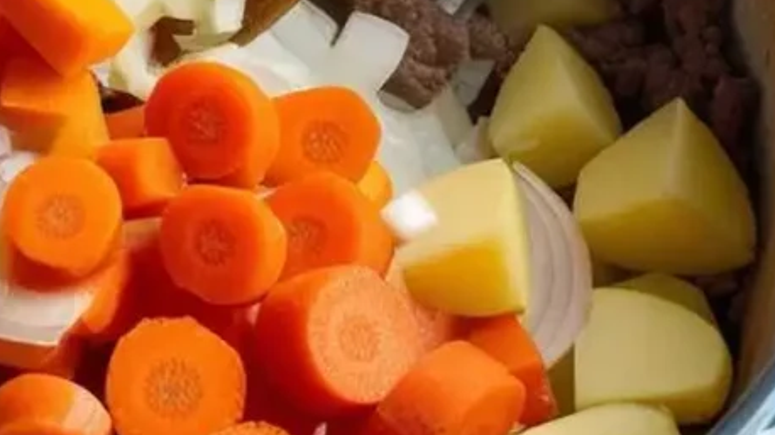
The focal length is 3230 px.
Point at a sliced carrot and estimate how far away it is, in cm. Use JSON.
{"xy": [334, 339], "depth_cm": 58.3}
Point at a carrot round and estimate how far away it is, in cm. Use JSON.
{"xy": [440, 429], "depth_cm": 57.0}
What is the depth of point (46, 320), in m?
0.60
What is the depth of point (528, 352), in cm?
60.0
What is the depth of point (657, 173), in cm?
61.5
